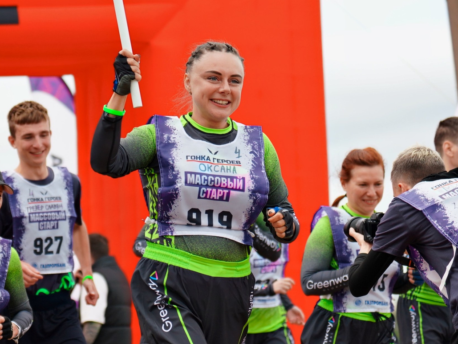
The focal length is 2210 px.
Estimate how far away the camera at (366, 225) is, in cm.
695.0
